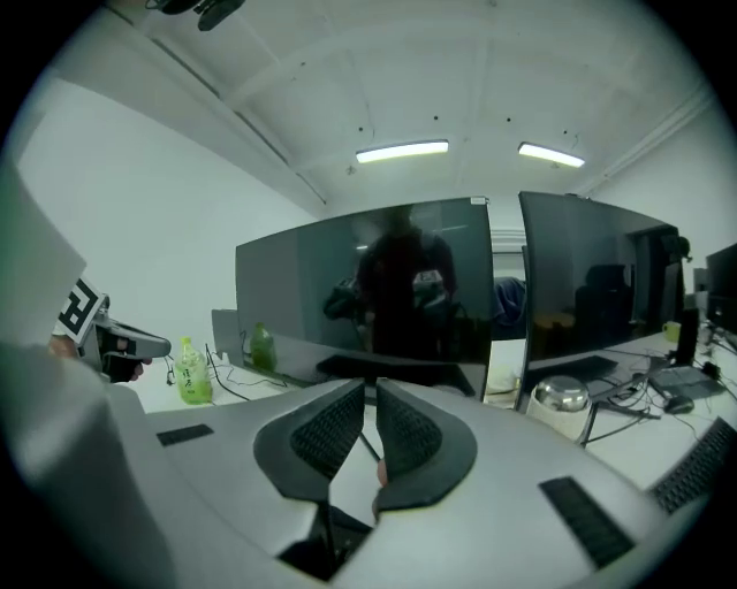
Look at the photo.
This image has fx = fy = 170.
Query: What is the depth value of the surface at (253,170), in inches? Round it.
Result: It's 72 in away.
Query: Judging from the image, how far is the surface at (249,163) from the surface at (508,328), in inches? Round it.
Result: It's about 132 in.
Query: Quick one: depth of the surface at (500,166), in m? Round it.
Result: It's 2.24 m away.
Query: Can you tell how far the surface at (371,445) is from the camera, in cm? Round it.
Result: Roughly 28 cm.
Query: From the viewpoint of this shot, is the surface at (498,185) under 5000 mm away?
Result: Yep
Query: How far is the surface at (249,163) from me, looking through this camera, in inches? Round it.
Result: 69 in or so.
